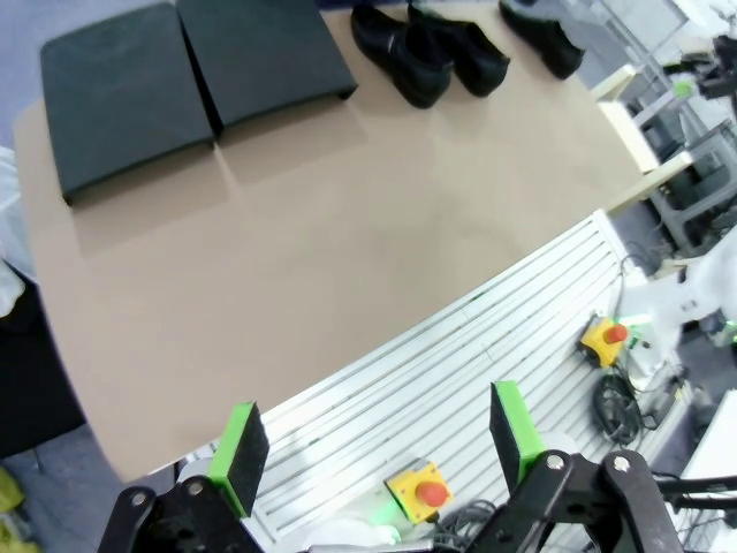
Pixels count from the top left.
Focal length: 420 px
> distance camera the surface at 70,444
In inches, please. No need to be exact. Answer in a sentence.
The surface at 70,444 appears at a camera distance of 42 in.
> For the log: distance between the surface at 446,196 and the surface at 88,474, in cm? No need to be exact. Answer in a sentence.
The 3D distance between the surface at 446,196 and the surface at 88,474 comes to 138 cm.
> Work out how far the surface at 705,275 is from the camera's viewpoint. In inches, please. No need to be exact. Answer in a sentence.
In this image, the depth of the surface at 705,275 is roughly 25 in.
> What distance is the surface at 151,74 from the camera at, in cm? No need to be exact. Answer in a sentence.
The surface at 151,74 sits 45 cm from the camera.
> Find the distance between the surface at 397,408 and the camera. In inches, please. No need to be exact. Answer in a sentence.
The camera sees the surface at 397,408 at a depth of 26 in.
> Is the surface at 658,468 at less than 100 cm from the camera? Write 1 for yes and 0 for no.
0
